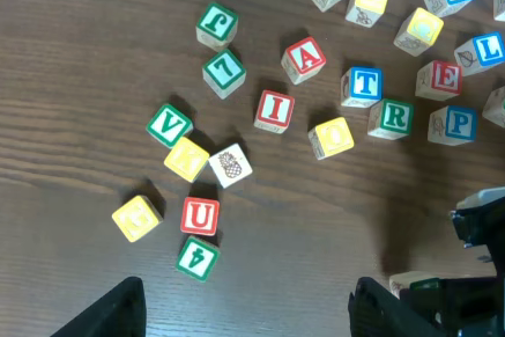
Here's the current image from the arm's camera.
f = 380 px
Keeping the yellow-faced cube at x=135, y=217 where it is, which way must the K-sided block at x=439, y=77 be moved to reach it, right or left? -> left
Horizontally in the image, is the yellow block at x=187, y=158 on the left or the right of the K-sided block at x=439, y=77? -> left
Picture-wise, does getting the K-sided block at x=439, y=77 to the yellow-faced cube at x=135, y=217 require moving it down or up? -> down
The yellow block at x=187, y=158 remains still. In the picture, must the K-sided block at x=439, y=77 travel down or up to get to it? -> down
